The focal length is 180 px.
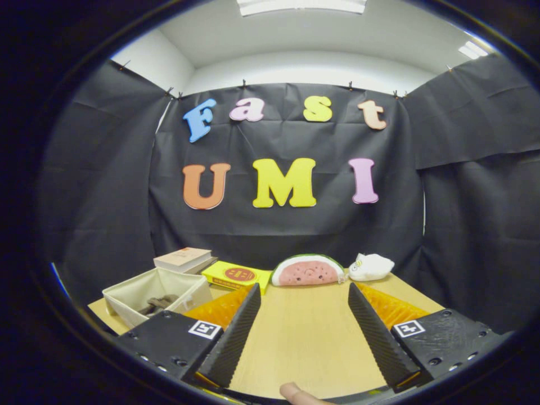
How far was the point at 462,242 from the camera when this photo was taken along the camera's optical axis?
0.50 m

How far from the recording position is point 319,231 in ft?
3.14

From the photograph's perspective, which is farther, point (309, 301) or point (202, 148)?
point (202, 148)

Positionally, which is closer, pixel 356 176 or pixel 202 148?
pixel 356 176

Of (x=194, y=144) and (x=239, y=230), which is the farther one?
(x=194, y=144)

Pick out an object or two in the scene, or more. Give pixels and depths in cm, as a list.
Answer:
- yellow packet (237, 275): 67.4 cm
- watermelon-slice plush (307, 271): 64.4 cm

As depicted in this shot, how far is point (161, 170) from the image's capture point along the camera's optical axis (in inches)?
44.95

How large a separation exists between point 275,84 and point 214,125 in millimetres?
575

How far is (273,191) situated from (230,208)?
0.905 ft

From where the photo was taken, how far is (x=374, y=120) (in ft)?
3.06

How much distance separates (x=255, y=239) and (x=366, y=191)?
27.87 inches

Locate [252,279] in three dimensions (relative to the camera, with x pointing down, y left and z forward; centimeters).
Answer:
(34.3, 8.2, 65.7)

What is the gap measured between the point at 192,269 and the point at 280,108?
117.5 cm

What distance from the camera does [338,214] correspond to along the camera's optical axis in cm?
94.5

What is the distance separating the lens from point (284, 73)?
113.9 cm

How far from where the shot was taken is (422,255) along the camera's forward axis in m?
0.79

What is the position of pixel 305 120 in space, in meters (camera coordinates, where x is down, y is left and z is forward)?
(-0.607, -0.197, 1.034)

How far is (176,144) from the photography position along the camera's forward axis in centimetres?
119.6
